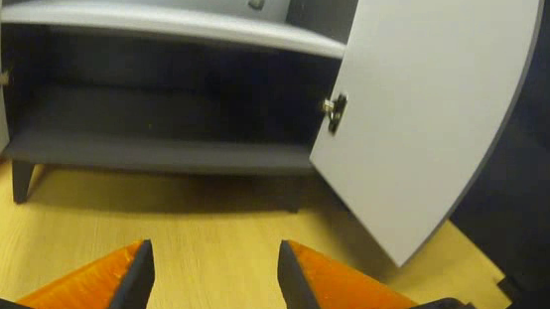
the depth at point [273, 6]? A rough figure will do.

~592 mm.

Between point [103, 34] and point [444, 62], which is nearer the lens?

Point [444, 62].

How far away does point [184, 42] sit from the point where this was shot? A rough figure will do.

~540 mm.

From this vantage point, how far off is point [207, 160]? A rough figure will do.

~409 mm.

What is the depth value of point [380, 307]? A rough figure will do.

~97 mm.

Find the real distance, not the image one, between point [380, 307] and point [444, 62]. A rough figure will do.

~263 mm.

